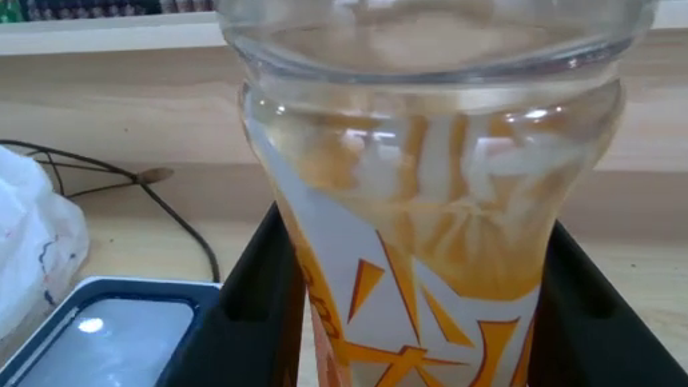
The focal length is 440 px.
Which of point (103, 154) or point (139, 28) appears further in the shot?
point (103, 154)

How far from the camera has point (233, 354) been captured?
0.074 meters

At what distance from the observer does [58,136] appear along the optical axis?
61.3cm

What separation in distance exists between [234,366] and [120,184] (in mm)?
534

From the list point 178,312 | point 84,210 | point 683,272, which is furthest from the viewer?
point 84,210

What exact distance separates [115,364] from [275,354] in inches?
6.42

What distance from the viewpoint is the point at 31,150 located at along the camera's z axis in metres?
0.629

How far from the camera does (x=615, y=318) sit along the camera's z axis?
0.076 meters

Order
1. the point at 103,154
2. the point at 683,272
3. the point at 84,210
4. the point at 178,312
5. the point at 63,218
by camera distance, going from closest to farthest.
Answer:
1. the point at 178,312
2. the point at 683,272
3. the point at 63,218
4. the point at 84,210
5. the point at 103,154

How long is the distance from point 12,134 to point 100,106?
158mm

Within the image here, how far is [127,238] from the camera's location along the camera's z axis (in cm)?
43.0

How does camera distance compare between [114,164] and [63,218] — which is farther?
[114,164]

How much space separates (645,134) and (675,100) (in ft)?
0.126

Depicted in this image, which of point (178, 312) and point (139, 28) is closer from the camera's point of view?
point (178, 312)

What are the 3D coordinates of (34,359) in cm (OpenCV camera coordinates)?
(-14.4, 7.8, 21.0)

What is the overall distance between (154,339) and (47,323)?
0.062m

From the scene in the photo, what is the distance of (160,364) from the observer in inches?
7.81

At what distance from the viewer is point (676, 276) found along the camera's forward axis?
11.89 inches

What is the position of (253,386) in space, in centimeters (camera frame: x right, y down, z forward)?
(-1.4, 3.0, 6.8)

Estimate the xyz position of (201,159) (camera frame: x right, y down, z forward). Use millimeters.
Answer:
(-185, -43, 578)

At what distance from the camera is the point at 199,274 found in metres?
0.366

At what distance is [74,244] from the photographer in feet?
1.220
